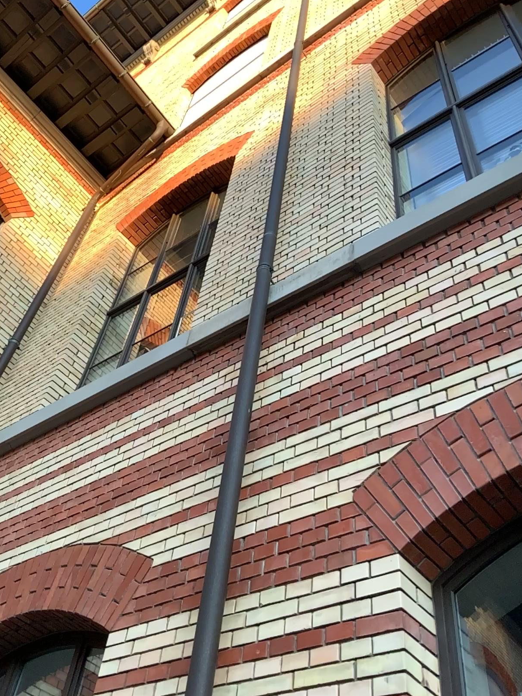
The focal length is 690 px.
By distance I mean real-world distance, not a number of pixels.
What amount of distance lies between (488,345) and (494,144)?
2416mm

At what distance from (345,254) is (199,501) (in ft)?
5.38

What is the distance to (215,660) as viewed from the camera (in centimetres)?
269

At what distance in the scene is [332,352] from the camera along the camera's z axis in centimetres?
366

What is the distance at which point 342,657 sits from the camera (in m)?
2.46

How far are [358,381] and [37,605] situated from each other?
7.27ft

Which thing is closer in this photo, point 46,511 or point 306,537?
point 306,537

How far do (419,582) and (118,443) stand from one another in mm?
2487

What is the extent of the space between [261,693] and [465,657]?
861 millimetres

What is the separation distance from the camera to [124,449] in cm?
440

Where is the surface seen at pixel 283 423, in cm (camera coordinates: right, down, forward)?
(11, 38, 349)

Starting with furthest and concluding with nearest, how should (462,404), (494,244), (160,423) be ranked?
1. (160,423)
2. (494,244)
3. (462,404)

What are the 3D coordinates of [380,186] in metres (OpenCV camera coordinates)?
(0.82, -1.11, 4.71)

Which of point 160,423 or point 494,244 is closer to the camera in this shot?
point 494,244

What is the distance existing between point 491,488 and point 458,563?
0.34m

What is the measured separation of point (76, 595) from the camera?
3737mm

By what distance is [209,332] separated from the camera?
4.63 meters

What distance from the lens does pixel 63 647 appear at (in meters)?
4.14

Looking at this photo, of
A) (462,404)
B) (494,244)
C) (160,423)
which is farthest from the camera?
(160,423)

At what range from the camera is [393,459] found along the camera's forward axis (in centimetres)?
291

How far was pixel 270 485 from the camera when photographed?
10.7 feet

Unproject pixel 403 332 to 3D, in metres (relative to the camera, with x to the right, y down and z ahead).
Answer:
(0.70, -0.08, 3.42)
